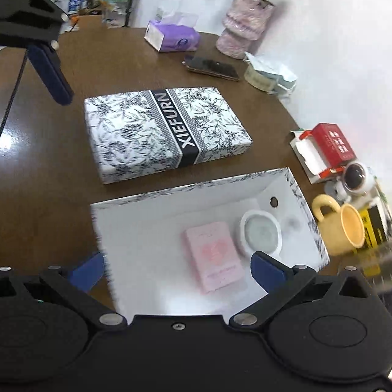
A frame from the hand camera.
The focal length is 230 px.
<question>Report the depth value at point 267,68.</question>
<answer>Its depth is about 56 centimetres.</answer>
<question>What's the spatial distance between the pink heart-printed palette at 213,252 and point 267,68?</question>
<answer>I'd say 55 centimetres.</answer>
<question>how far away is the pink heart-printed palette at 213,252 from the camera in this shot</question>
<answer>Around 31 centimetres.</answer>
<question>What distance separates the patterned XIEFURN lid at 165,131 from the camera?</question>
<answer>I'd say 35 centimetres.</answer>
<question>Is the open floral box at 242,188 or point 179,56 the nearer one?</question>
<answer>I'd say the open floral box at 242,188.</answer>
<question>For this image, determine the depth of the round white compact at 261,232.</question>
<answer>Approximately 34 centimetres.</answer>
